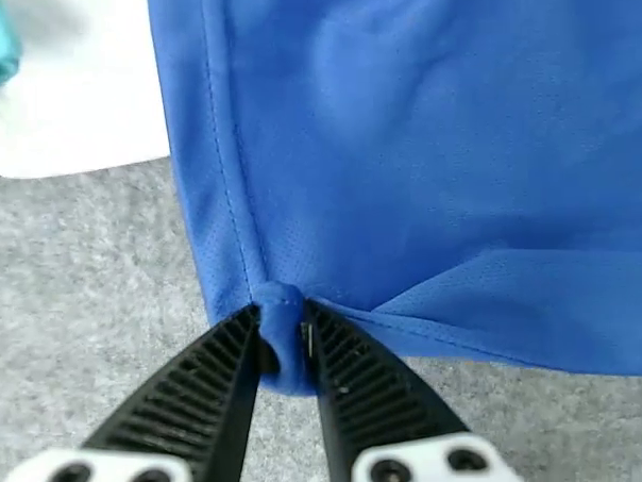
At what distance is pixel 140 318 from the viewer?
182 mm

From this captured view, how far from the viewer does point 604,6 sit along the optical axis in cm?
14.0

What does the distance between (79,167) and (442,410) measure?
0.136 m

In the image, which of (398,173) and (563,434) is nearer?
(398,173)

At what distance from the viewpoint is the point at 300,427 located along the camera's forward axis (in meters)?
0.201

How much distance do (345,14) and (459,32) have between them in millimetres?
34

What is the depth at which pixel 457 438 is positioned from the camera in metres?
0.078

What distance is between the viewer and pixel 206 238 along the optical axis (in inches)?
6.32

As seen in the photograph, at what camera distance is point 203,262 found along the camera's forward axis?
163mm

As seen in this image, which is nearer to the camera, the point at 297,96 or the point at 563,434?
the point at 297,96

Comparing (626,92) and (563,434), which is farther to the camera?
(563,434)

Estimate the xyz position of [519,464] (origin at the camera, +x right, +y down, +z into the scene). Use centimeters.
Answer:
(8.3, 9.3, 20.7)

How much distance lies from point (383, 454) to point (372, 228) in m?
0.090

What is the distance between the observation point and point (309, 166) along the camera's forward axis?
0.496 ft

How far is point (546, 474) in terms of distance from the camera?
0.684ft

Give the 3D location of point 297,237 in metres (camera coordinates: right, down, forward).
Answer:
(-0.008, -0.001, 0.158)

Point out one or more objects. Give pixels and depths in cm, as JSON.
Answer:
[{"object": "white shirt", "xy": [75, 99], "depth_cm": 14.9}]

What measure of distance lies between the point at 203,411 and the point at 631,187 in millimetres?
147
